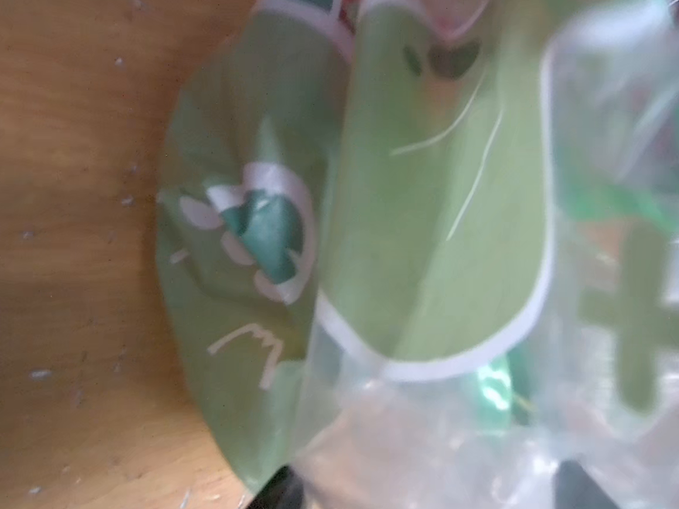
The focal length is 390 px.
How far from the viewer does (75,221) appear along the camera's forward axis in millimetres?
169

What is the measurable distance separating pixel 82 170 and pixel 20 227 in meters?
0.027

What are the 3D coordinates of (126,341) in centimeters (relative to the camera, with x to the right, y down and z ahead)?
(-7.7, 3.1, 16.8)

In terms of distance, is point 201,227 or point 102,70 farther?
point 102,70

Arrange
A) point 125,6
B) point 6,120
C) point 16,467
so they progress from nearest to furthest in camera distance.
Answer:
1. point 16,467
2. point 6,120
3. point 125,6

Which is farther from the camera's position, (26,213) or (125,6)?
(125,6)

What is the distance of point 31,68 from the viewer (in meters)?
0.174

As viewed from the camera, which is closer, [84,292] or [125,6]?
[84,292]

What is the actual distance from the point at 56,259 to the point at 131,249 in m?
0.022

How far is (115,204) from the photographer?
0.177 metres

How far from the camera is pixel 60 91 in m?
0.177

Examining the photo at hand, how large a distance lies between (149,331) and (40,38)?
112 millimetres

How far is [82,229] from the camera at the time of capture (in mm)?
169

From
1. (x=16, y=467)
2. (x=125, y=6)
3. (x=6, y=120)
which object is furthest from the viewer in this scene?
(x=125, y=6)

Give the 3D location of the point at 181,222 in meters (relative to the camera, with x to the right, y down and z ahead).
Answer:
(-0.056, -0.011, 0.163)

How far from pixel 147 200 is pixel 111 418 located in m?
0.079

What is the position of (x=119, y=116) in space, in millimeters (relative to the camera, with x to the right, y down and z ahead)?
(-87, -53, 185)

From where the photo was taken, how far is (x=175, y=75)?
0.200 meters

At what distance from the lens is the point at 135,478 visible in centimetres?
15.9

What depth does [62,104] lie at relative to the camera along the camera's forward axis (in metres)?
0.176

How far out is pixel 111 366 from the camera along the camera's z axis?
164mm

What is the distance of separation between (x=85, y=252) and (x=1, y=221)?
24 mm

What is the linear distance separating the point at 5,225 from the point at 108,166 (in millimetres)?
37
